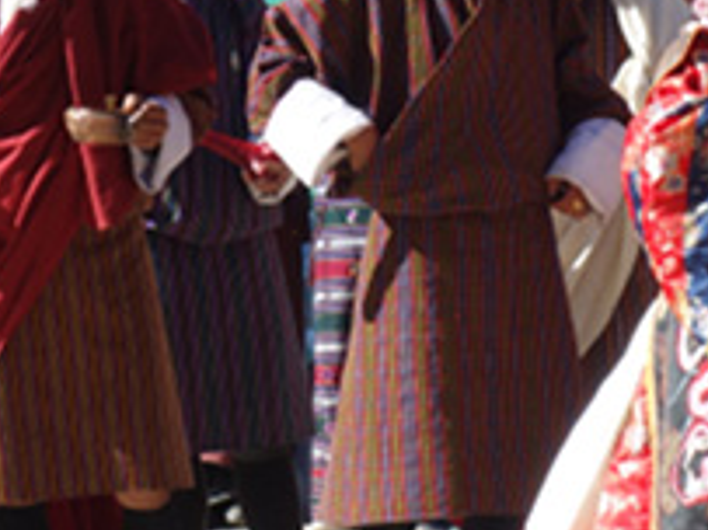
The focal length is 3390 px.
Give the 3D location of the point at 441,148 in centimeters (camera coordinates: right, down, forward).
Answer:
(16, -21, 619)

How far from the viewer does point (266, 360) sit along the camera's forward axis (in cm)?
750

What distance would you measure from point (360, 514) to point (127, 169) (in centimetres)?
81

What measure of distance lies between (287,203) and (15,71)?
2.18 m

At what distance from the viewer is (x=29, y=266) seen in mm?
6407

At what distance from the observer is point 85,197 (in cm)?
647

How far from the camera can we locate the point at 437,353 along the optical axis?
6.20 meters

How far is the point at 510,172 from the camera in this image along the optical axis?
623cm

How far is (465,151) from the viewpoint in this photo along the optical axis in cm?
620

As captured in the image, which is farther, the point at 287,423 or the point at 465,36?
the point at 287,423

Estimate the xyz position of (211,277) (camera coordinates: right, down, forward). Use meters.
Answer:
(-0.31, 0.03, 7.44)

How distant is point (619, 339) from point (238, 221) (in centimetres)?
97

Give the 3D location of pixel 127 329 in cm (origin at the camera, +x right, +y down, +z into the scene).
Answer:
(-43, 12, 655)

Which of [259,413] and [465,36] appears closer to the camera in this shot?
[465,36]

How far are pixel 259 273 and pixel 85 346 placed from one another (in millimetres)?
1116

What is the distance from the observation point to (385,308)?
626 centimetres

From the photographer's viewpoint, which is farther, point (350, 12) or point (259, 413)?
point (259, 413)

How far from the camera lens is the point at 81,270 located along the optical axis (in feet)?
21.3

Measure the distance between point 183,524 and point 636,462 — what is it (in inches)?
89.9

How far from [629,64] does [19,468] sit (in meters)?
1.85

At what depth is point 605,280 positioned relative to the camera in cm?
699
